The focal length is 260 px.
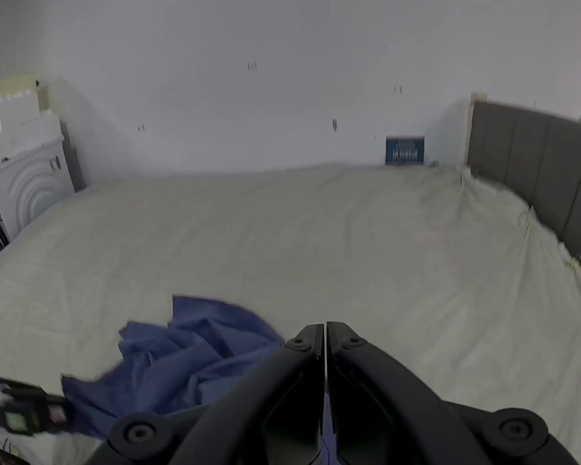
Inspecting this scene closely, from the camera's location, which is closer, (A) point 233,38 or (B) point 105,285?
(B) point 105,285

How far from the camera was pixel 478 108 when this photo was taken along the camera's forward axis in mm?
762

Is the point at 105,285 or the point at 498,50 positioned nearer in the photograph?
the point at 105,285

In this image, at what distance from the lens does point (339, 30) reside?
32.71 inches

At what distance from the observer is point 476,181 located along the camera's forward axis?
703 millimetres

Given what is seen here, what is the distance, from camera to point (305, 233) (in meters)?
0.61

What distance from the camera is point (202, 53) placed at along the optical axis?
951 mm

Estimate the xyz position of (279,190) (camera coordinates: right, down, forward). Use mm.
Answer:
(-37, -138, 866)

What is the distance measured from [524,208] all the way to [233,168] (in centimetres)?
116.0

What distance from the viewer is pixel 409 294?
1.329ft

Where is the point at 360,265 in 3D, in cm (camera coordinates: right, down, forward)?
(13.3, 6.4, 49.1)

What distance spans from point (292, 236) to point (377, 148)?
2.286 feet

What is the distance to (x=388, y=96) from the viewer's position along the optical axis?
0.94 m

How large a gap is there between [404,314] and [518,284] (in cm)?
23.2

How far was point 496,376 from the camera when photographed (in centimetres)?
24.2

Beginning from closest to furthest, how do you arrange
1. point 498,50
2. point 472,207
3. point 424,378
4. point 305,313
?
point 424,378, point 305,313, point 472,207, point 498,50

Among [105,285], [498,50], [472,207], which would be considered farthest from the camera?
[498,50]

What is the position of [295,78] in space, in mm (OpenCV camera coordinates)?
(5, -635, 963)

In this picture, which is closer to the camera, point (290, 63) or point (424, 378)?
point (424, 378)

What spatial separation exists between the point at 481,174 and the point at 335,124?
0.63m

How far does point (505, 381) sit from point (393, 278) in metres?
0.26

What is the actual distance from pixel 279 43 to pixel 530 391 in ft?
4.16

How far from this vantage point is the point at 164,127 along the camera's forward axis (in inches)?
45.29
